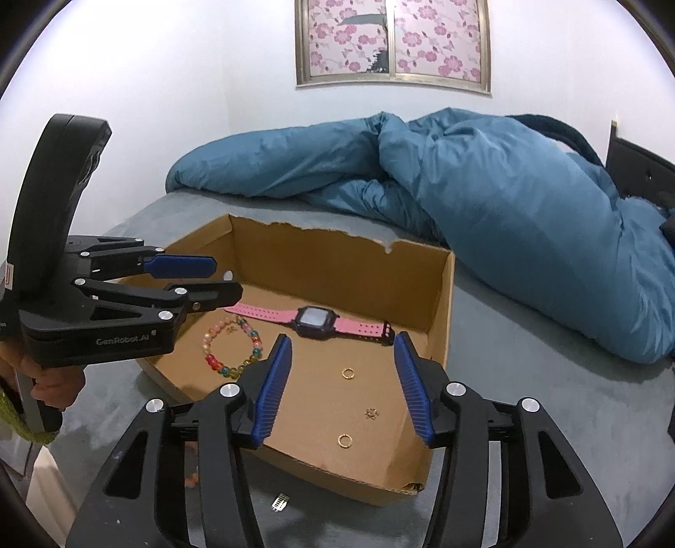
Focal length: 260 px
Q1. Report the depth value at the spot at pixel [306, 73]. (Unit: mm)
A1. It's 1476mm away.

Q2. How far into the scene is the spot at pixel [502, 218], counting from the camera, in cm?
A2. That's 27.5cm.

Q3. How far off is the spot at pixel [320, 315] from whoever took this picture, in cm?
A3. Approximately 30.3cm.

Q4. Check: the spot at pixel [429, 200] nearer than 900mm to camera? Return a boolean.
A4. True

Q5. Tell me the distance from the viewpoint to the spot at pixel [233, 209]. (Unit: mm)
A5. 653mm from the camera.

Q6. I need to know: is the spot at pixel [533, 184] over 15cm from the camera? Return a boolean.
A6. True

